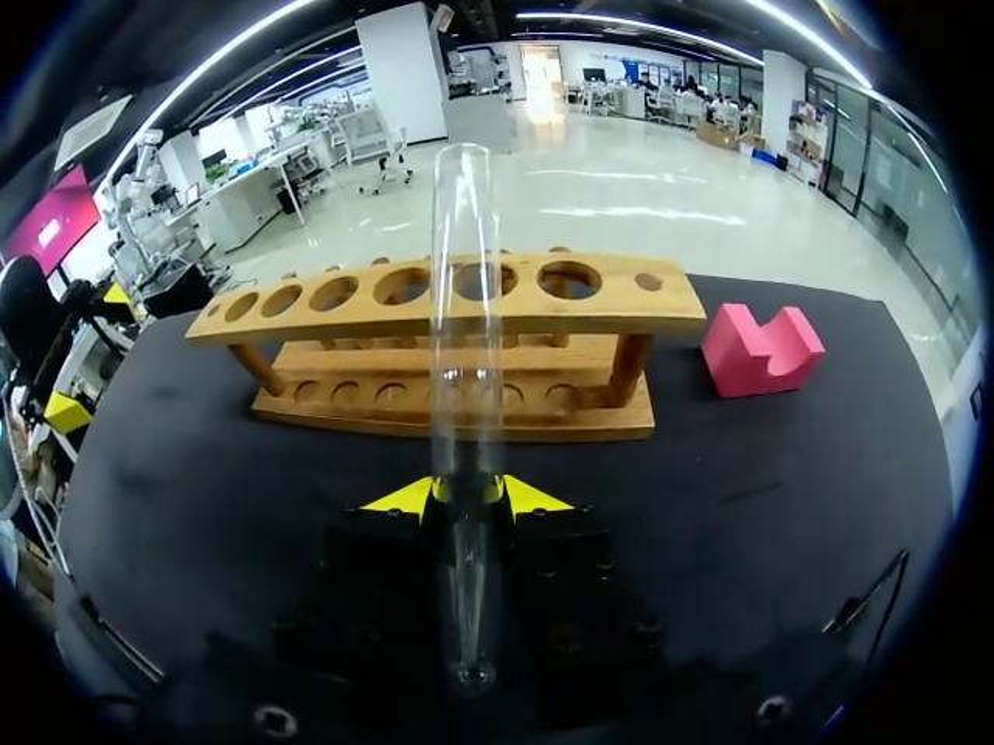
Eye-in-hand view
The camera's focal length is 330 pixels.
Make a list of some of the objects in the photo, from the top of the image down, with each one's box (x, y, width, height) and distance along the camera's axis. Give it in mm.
white desk: [256, 138, 56, 87]; 2341 mm
white desk: [196, 166, 84, 87]; 2488 mm
wooden test tube rack: [186, 248, 519, 194]; 200 mm

